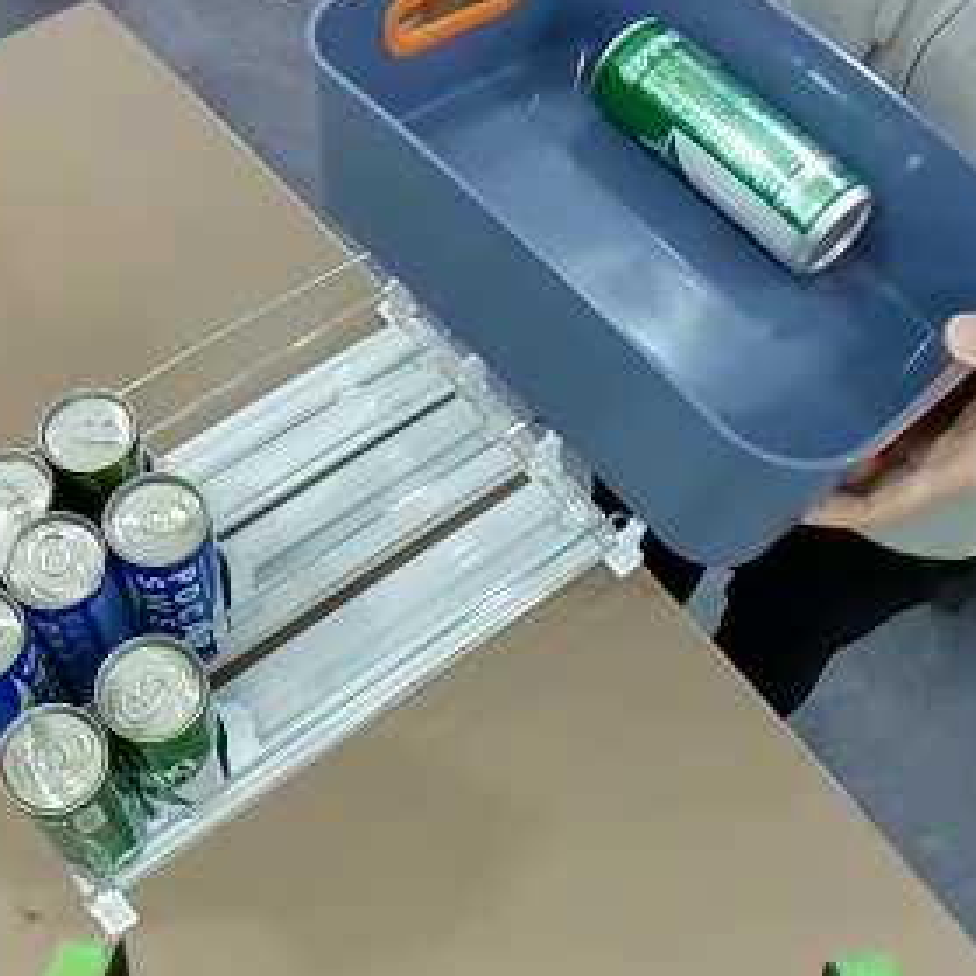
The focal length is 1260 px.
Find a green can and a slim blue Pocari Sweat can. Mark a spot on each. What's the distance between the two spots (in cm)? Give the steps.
Green can: at (155, 694), depth ~ 55.6 cm
Slim blue Pocari Sweat can: at (8, 683), depth ~ 56.7 cm
Offset in the image plane ~ 7.5 cm
Depth offset = 56.7 - 55.6 = 1.1 cm
Distance = sqrt(offset in the image plane**2 + depth offset**2) = sqrt(7.5**2 + 1.1**2) = 7.6 cm
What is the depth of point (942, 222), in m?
0.537
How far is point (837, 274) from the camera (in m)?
0.588
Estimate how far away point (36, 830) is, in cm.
66.6
